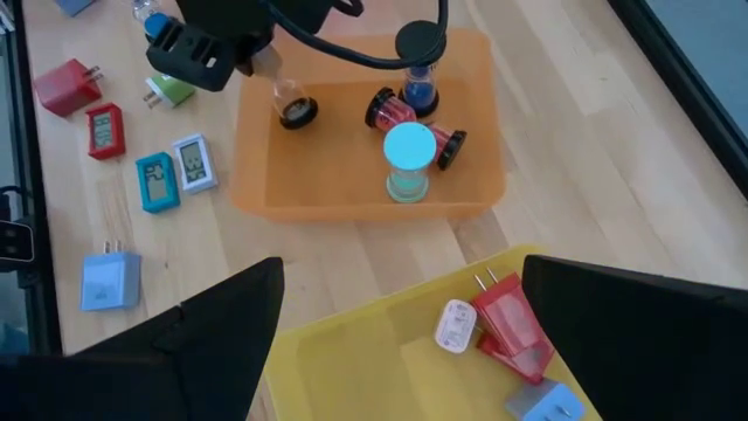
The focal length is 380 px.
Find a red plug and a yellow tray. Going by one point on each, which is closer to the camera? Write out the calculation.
Red plug: at (68, 91), depth ≈ 44.8 cm
Yellow tray: at (359, 367), depth ≈ 36.2 cm
Comparison: 36.2 < 44.8
Closer: yellow tray
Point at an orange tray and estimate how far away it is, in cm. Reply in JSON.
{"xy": [310, 173], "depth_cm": 42.4}
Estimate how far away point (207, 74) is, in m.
0.266
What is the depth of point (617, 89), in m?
0.426
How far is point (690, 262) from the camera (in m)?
0.369
